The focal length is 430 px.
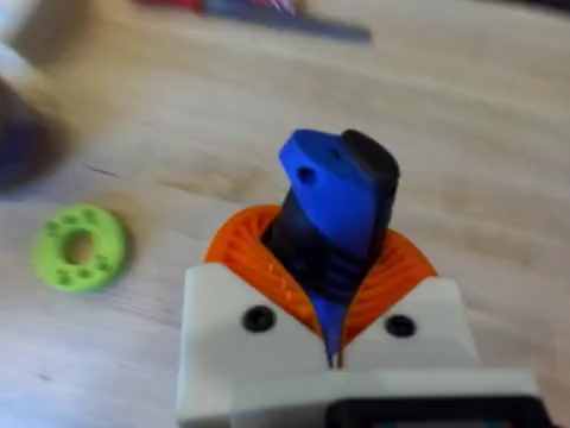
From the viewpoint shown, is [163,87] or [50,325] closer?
[50,325]

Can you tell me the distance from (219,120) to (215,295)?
38.2 cm

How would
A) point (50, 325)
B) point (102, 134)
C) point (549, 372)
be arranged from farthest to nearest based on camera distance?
point (102, 134), point (50, 325), point (549, 372)

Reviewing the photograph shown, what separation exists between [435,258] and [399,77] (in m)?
0.22

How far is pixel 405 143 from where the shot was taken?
481mm

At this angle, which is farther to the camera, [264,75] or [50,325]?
[264,75]

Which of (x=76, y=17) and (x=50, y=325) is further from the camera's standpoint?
(x=76, y=17)

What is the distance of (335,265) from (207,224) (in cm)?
31.9

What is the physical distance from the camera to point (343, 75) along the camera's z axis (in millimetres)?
507

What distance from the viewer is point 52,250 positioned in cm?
46.0

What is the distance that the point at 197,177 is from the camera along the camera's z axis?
489 mm

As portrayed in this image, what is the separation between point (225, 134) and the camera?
50.0 cm

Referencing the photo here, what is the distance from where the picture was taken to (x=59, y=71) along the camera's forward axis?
0.54m

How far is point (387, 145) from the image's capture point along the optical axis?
48.2 centimetres

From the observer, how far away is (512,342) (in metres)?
0.42

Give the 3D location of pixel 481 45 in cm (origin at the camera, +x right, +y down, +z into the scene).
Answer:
(23.8, -20.4, 50.4)

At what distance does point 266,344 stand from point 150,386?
0.35m

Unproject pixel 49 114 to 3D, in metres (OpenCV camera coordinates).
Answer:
(-0.267, -0.114, 0.522)

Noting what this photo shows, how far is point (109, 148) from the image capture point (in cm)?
50.6

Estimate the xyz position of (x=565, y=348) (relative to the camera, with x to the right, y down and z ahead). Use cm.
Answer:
(28.1, 13.6, 41.2)

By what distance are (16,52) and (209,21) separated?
0.698ft

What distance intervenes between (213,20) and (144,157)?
190mm

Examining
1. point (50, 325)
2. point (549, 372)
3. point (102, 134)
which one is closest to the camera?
point (549, 372)
